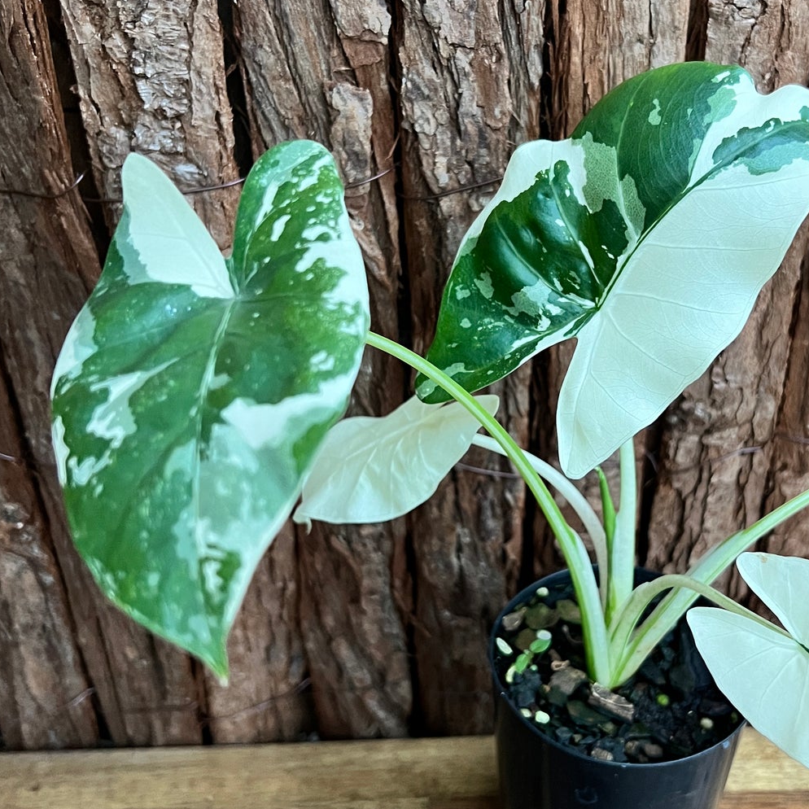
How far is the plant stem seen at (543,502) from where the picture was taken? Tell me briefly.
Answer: It's 51.9 cm away.
